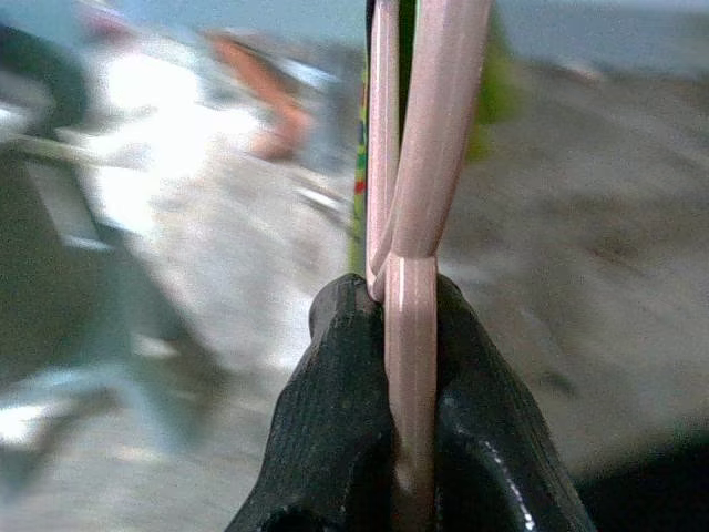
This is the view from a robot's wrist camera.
(1) How far does point column 355, row 358 lie from the point of view of this shot in meters? Digits only.
Solution: 0.062
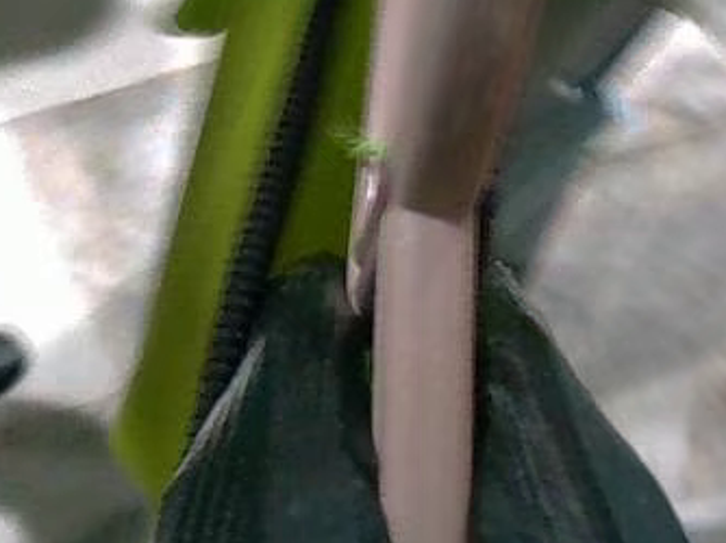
(2) How far does point column 494, row 81 lie from the point of view of this shot in meters? Digits only.
Solution: 0.064
